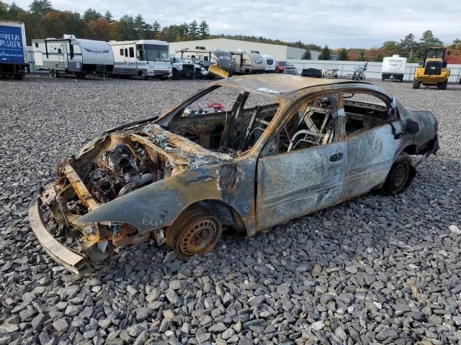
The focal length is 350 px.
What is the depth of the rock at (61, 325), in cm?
259.9
